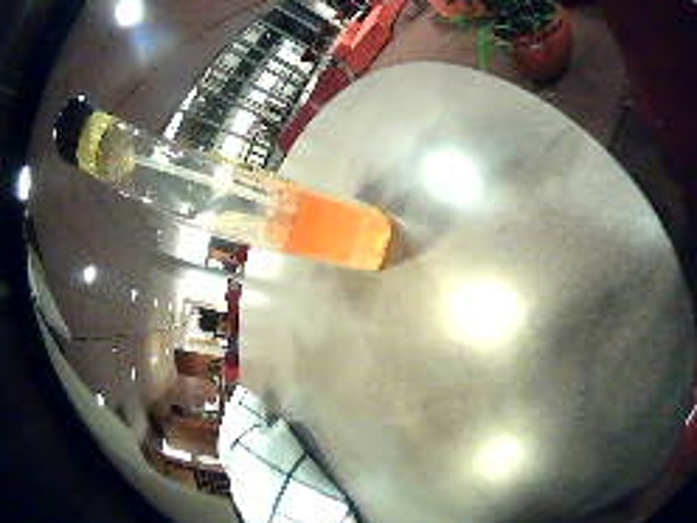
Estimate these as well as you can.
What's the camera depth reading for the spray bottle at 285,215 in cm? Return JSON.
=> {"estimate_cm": 9}
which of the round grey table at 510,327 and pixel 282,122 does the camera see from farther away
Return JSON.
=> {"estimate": "pixel 282,122"}
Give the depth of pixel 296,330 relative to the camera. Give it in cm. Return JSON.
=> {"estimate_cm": 24}
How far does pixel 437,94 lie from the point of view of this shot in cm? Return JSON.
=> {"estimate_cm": 10}
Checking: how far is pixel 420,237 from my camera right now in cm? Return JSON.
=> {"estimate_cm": 10}
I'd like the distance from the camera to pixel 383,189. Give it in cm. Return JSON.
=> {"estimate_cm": 14}
